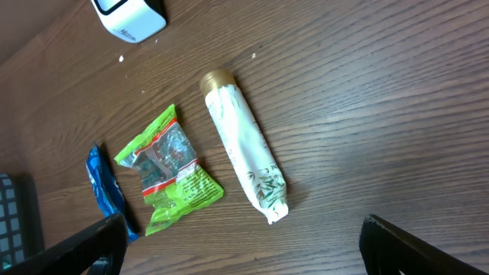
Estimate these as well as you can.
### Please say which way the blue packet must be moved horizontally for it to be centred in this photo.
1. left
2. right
2

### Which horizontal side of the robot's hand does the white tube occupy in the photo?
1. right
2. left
1

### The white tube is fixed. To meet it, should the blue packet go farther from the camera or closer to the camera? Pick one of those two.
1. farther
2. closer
2

